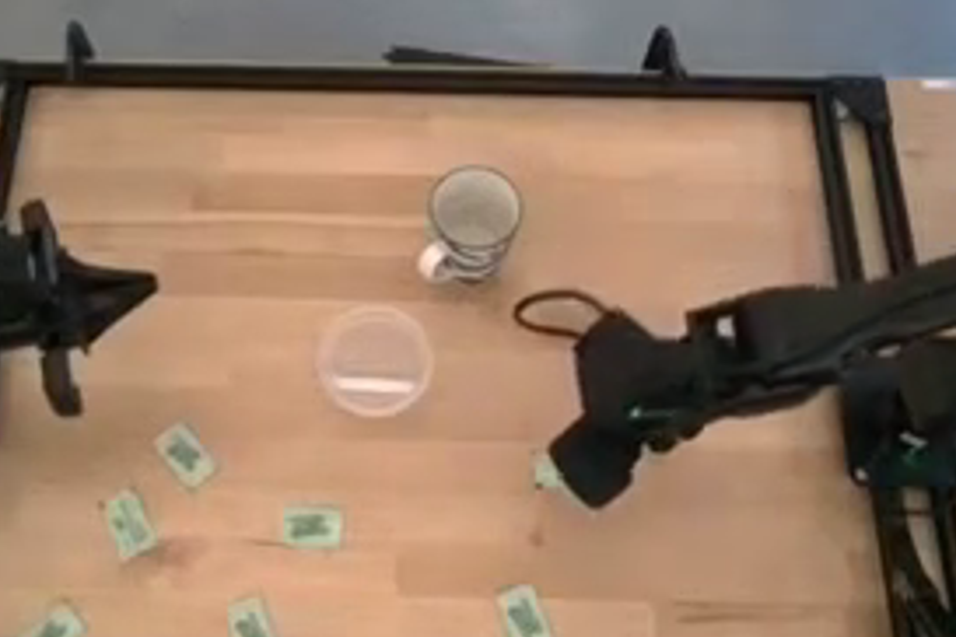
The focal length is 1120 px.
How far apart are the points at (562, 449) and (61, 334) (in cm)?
40.1
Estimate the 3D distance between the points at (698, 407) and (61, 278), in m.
0.508
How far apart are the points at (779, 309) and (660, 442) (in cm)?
18.0
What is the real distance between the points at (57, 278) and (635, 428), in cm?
47.9
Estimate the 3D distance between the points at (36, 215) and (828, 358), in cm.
61.3
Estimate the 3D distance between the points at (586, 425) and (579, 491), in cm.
5.2
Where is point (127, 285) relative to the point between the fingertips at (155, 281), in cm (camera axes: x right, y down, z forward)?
-2.0, 0.3, -1.3
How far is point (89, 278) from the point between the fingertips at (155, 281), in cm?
5.3
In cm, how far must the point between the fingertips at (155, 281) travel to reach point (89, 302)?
5.8
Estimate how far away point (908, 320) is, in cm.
71.9
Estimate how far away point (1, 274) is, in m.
0.819
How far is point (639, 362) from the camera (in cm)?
76.9
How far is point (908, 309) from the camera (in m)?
0.721
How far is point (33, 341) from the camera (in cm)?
88.5
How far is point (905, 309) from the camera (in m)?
0.722
